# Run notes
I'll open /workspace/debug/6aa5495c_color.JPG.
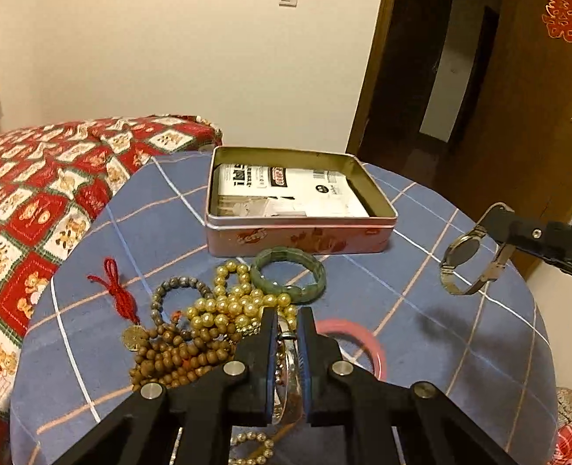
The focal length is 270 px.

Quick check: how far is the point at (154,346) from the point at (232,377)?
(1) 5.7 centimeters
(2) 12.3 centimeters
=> 2
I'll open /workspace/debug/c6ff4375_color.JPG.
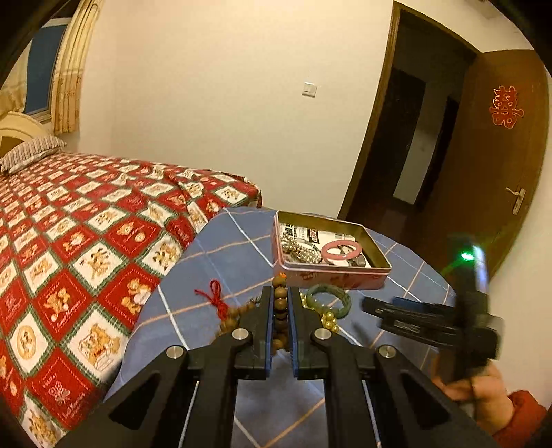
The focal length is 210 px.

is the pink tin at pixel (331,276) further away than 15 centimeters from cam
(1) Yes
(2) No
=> 1
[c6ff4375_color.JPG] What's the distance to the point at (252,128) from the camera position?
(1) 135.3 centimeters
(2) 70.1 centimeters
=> 1
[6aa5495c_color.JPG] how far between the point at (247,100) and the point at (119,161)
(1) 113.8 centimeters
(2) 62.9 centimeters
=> 1
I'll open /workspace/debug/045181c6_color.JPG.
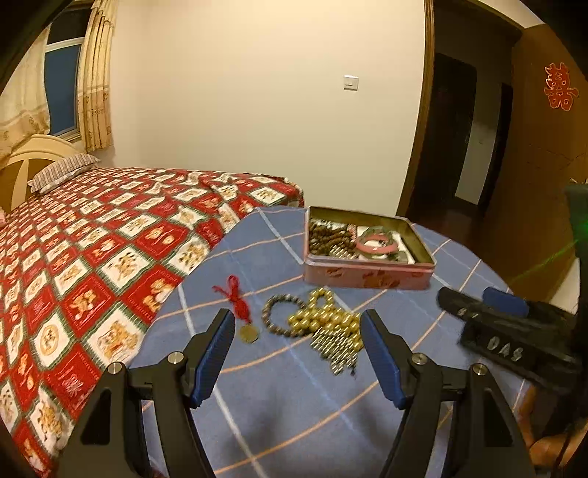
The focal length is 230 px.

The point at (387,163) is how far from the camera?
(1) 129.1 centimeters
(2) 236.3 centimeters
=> 1
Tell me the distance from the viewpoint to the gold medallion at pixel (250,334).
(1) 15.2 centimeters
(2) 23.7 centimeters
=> 2
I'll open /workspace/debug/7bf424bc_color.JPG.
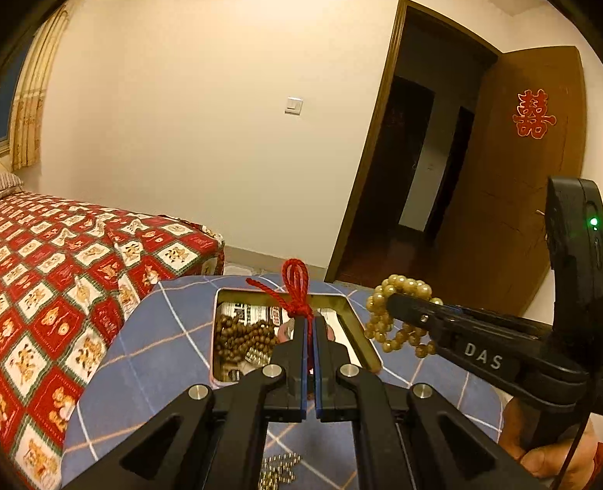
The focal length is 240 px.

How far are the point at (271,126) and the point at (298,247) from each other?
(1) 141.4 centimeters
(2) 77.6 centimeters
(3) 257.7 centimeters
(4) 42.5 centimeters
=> 2
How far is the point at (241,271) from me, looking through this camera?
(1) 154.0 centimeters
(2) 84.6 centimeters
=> 1
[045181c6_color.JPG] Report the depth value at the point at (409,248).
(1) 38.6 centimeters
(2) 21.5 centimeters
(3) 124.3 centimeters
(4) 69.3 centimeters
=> 1
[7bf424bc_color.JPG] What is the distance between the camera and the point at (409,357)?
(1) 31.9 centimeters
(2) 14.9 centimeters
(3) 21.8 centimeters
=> 1
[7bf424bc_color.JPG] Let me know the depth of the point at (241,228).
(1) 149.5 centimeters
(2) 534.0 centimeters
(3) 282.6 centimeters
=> 1
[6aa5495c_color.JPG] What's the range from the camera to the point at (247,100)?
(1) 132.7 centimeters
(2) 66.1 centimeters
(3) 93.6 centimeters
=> 1
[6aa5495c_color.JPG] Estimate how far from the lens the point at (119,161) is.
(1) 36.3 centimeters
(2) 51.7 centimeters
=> 1
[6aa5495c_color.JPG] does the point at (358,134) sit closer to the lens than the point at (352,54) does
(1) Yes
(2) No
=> 2
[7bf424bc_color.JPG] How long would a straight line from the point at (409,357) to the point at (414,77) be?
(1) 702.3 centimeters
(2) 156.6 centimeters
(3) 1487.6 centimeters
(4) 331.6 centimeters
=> 4
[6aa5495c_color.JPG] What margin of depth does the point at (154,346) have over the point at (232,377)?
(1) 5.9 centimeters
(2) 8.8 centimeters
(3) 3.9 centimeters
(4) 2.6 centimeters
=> 2
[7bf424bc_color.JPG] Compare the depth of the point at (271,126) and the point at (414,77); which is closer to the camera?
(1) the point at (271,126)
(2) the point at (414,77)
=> 1
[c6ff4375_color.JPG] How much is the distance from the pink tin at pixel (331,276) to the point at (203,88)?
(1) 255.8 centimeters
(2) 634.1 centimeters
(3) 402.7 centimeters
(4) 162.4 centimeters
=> 4
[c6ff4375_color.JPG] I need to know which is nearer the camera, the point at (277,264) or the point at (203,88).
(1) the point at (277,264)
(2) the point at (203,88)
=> 1
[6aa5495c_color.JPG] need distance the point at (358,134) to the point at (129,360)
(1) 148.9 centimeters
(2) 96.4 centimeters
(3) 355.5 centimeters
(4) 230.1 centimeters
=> 1
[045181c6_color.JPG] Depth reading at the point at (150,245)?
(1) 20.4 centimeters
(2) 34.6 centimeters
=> 2
